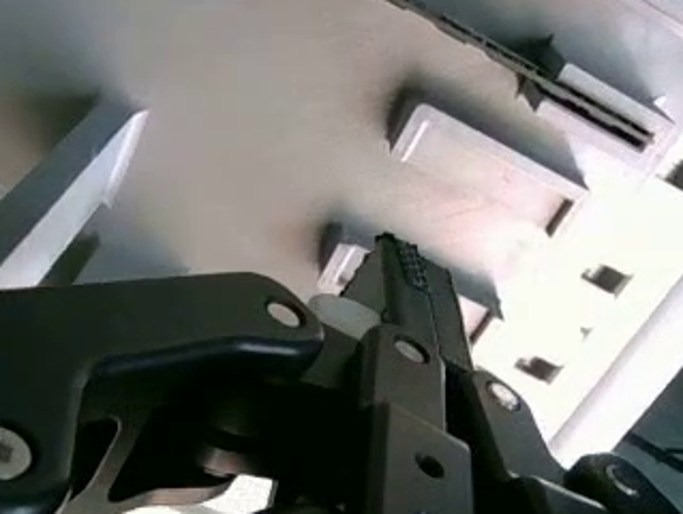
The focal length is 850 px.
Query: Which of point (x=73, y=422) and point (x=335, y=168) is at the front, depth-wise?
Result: In the depth comparison of point (x=73, y=422) and point (x=335, y=168), the closer one is point (x=73, y=422).
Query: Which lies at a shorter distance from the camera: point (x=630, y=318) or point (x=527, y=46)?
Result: Between point (x=527, y=46) and point (x=630, y=318), the nearer to the camera turns out to be point (x=527, y=46).
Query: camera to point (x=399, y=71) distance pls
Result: Measured from the camera, point (x=399, y=71) is 9.6 in away.
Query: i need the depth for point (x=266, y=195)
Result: The estimated depth of point (x=266, y=195) from the camera is 10.3 in.
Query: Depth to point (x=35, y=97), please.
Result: In this image, the depth of point (x=35, y=97) is roughly 9.9 in.
